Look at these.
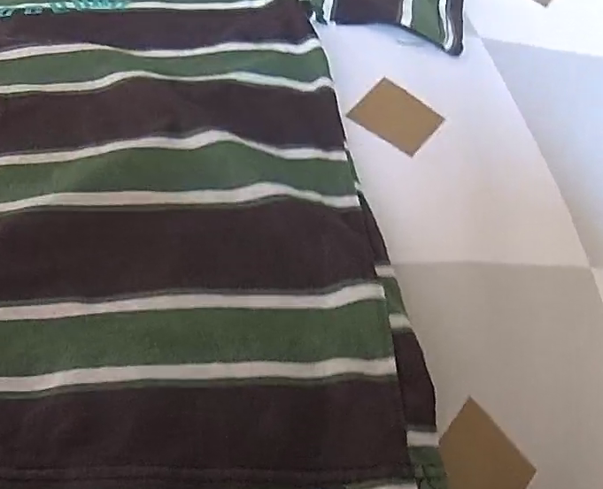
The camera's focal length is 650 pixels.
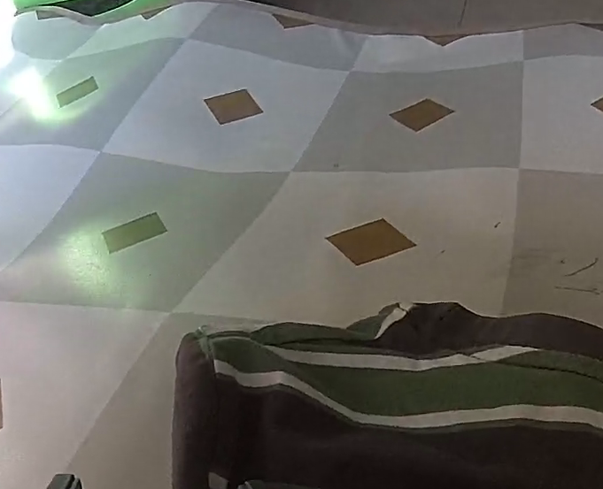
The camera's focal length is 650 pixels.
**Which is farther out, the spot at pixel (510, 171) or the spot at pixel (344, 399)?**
The spot at pixel (510, 171)

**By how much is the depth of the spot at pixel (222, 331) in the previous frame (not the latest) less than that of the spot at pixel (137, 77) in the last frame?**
385 mm

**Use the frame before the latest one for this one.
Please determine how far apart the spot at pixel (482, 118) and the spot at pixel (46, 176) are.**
235 mm

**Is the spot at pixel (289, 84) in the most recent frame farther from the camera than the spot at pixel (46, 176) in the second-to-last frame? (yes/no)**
Yes

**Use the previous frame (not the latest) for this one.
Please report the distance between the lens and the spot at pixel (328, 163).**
309 mm

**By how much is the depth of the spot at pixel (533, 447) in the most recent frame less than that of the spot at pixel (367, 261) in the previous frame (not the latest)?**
77 mm

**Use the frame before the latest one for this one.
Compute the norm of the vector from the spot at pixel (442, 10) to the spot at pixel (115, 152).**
249 mm

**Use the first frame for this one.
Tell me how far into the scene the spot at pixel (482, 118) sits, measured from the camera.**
361 mm

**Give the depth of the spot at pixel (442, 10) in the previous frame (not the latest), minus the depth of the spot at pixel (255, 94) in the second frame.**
-195 mm

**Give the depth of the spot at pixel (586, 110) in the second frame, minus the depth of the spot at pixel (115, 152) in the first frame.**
190 mm

